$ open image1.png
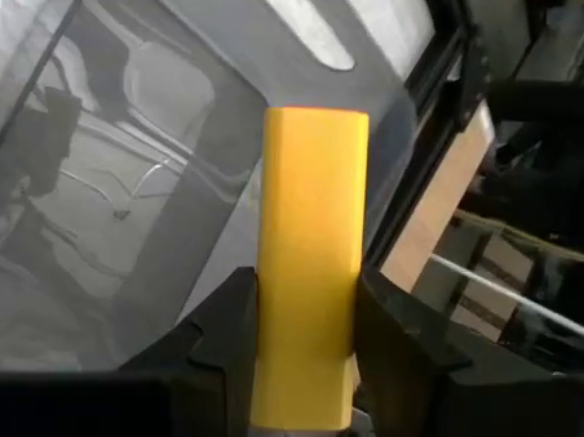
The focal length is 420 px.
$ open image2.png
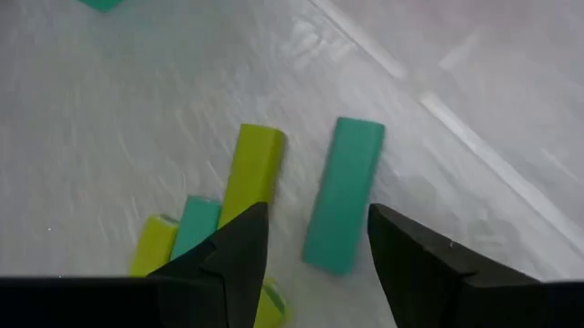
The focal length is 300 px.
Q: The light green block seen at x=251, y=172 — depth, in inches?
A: 6.5 inches.
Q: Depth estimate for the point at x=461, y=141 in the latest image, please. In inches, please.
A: 5.9 inches.
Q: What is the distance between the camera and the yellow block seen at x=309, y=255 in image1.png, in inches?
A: 3.6 inches.
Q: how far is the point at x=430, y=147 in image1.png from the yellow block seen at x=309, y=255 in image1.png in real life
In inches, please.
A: 11.6 inches.
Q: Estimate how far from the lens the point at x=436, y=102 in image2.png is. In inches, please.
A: 6.1 inches.
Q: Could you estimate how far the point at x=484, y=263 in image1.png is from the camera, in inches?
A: 114.6 inches.
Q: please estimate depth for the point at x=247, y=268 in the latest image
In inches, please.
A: 2.9 inches.
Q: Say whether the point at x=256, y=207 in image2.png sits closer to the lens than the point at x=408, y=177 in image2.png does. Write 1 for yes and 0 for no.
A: 1
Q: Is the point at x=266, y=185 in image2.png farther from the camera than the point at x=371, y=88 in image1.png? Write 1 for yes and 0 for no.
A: 0
